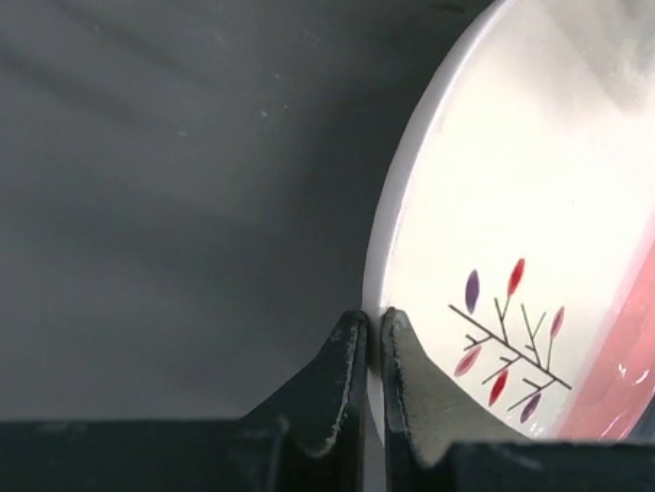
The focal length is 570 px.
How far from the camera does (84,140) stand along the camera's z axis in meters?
0.191

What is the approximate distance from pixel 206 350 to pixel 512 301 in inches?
4.50

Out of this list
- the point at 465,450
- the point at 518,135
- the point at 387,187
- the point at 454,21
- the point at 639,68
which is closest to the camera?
the point at 465,450

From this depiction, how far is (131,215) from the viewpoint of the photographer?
0.200 metres

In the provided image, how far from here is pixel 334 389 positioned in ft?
0.305

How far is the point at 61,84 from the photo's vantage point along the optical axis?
0.611ft

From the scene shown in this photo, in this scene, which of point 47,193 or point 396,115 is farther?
point 396,115

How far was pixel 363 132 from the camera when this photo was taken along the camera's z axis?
0.699 ft

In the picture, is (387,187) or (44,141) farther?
(44,141)

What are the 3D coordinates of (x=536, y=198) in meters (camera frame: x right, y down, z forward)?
(0.069, -0.016, 0.181)

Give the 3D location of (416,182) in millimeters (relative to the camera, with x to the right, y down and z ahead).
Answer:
(22, -16, 141)

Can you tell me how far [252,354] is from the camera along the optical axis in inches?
8.78

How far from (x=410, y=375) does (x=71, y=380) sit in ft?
0.511

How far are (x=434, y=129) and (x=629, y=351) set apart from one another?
0.157m

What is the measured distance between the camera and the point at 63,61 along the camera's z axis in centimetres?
18.5

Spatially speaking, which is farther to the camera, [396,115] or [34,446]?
[396,115]

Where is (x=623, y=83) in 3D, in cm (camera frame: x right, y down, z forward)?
(10.2, -5.6, 18.7)

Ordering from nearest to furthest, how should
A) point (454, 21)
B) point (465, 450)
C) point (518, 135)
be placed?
point (465, 450) < point (518, 135) < point (454, 21)

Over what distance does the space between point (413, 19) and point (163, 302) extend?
138 millimetres

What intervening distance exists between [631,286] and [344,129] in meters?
0.135

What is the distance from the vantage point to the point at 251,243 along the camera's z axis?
213 mm

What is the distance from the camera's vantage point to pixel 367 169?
21.7cm

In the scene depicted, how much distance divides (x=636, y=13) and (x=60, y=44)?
18.5 centimetres
